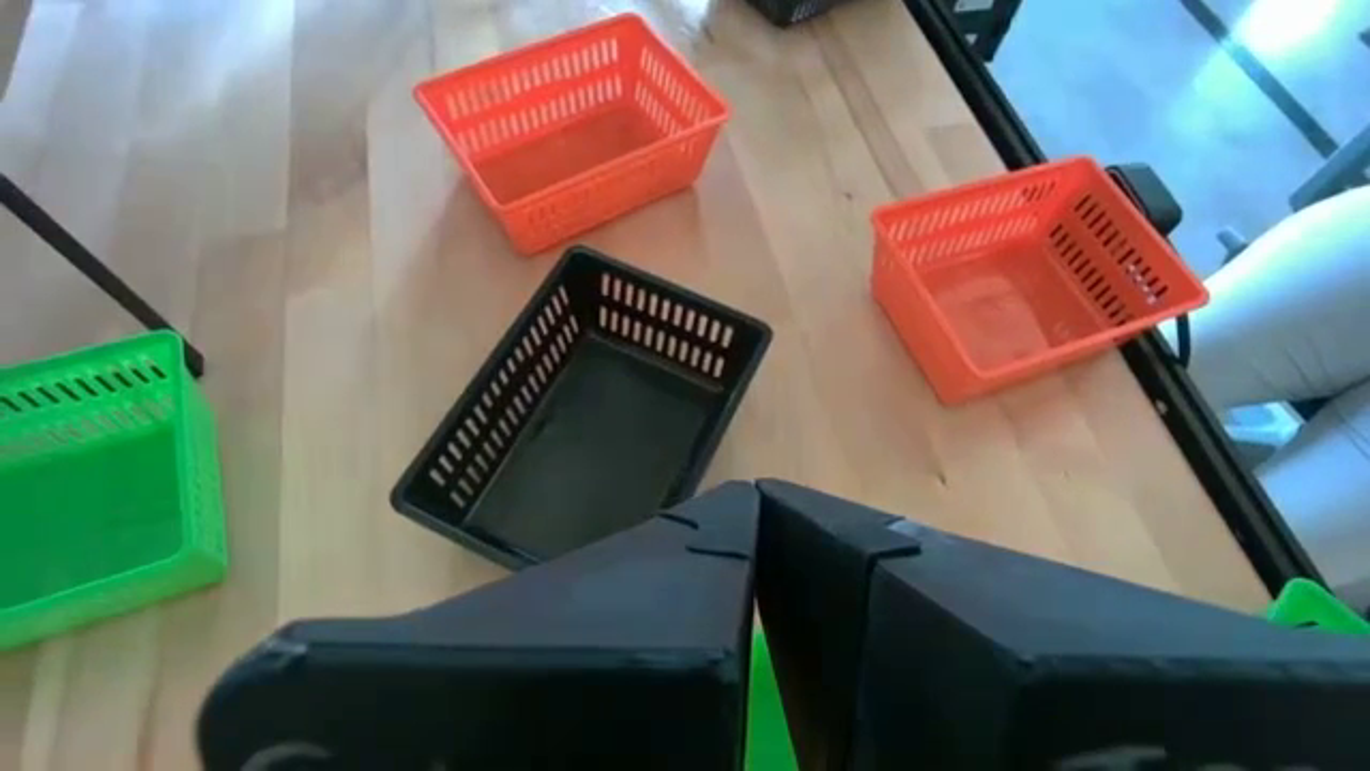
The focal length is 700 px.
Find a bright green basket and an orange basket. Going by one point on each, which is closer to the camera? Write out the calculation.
Bright green basket: at (112, 500), depth ≈ 32.3 cm
Orange basket: at (579, 121), depth ≈ 47.2 cm
Compare the depths: 32.3 < 47.2
Closer to the camera: bright green basket
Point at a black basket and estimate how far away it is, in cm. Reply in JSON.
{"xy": [572, 442], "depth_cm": 35.7}
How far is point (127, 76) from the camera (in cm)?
45.0
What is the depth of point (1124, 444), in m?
0.39
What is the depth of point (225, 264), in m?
0.39
